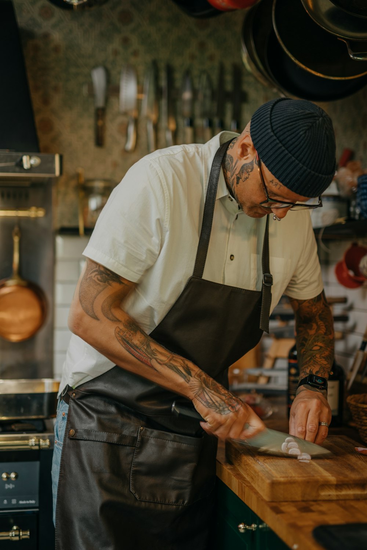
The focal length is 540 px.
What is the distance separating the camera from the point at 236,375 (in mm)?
2553

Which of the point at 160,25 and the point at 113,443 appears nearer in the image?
the point at 113,443

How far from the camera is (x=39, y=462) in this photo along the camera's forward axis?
2008 mm

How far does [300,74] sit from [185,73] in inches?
50.0

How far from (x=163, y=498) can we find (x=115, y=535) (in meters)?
0.15

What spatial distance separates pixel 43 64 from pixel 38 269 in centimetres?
110

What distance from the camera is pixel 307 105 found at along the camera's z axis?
1.24 metres

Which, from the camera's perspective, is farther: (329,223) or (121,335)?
(329,223)

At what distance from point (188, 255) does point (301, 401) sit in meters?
0.54

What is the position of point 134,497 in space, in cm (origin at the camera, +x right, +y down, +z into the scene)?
(-13, 58, 142)

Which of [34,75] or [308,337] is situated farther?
[34,75]

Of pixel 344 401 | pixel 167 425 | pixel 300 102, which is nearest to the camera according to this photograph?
pixel 300 102

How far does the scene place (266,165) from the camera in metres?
1.25

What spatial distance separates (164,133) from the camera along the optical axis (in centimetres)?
304

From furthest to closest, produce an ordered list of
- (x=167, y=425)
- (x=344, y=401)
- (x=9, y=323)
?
1. (x=9, y=323)
2. (x=344, y=401)
3. (x=167, y=425)

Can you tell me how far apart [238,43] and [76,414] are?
2.40 meters

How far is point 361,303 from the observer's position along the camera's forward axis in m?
2.44

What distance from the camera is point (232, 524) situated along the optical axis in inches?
58.1

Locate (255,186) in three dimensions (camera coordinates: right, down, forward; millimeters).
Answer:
(175, -215, 1319)

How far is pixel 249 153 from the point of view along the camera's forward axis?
133 centimetres

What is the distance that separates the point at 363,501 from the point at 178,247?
2.45 feet

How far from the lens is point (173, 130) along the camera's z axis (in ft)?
9.86

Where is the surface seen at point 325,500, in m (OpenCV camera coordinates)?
(0.33, 0.52, 1.25)
